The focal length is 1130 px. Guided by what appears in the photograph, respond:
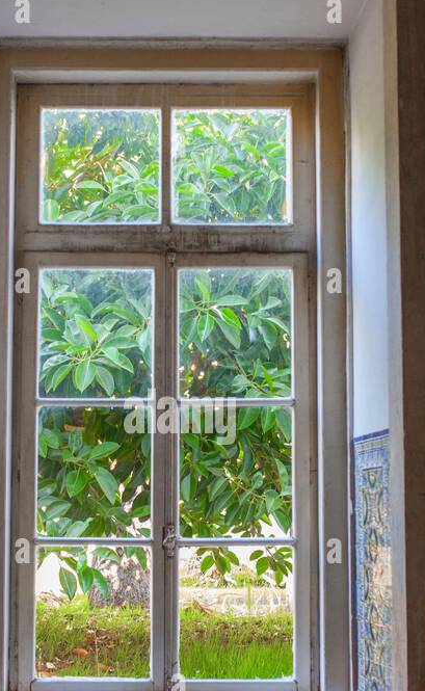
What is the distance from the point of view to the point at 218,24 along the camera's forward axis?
4.33 metres

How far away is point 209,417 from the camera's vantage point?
4.35 meters

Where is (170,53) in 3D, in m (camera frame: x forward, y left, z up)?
(4.46, 0.16, 1.10)

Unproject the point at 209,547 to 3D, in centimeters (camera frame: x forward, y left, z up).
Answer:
(425, 1, -76)

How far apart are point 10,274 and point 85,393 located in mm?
528

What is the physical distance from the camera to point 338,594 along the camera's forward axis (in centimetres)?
413

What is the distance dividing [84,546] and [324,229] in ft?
4.97

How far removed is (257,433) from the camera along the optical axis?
4351 mm

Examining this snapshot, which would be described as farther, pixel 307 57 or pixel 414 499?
pixel 307 57

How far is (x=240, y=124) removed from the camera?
14.9 ft

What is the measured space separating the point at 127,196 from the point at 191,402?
33.0 inches

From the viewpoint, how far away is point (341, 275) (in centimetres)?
437

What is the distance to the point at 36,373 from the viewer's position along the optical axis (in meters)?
4.34

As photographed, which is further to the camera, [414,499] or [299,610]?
[299,610]

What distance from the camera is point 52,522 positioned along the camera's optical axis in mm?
4257

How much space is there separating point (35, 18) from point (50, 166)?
0.55m

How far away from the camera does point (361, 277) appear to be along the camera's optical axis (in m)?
4.14

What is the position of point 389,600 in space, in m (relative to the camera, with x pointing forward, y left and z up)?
(3.61, -0.57, -0.82)

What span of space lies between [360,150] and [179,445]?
127 cm

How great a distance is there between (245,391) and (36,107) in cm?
137
